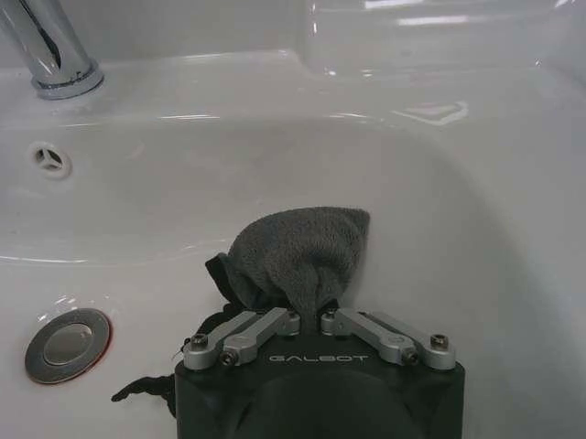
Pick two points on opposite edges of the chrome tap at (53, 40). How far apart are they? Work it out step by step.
Physical size ≈ 4.2 cm
Endpoints: (22, 58), (73, 30)
Apparent size = √((73 − 22)² + (58 − 30)²) = 58 px
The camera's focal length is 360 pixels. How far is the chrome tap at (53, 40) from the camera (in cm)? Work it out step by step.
Depth = focal length × physical size ÷ apparent size = 360 × 4.2 ÷ 58 = 26.1 cm
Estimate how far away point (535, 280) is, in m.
0.130
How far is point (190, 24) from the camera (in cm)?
28.0
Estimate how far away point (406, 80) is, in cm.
23.7
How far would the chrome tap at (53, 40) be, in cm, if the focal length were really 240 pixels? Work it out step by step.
Depth = focal length × physical size ÷ apparent size = 240 × 4.2 ÷ 58 = 17.4 cm
